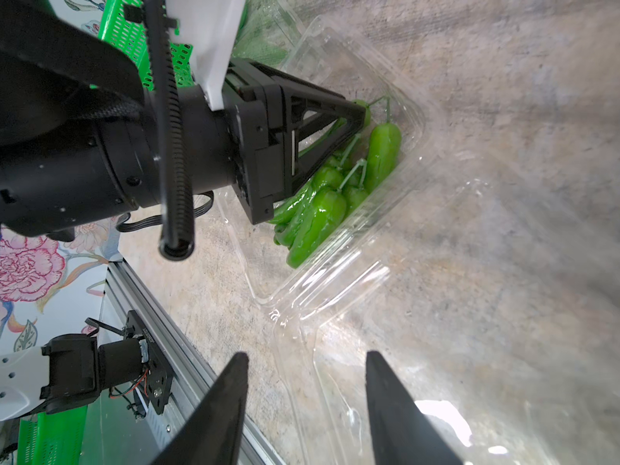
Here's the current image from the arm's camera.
**Find the depth of pixel (253, 304). Use m. Reply in plain English.**
Relative to the camera, pixel (253, 304) sits at a depth of 0.291 m.

**Along the viewing direction, how far away is pixel (14, 399), in m? Reply in plain English.**
Pixel (14, 399) sits 0.304 m from the camera.

**What's the as-the-crow-flies distance from pixel (99, 373) to pixel (253, 304), in m? Reply in plain English.**
The straight-line distance between pixel (99, 373) and pixel (253, 304) is 0.294 m.

